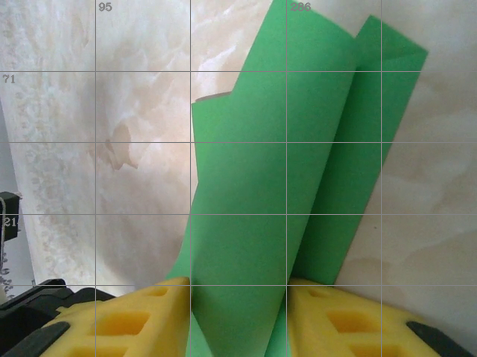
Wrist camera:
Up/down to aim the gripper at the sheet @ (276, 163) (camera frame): Up
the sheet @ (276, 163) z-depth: 7cm
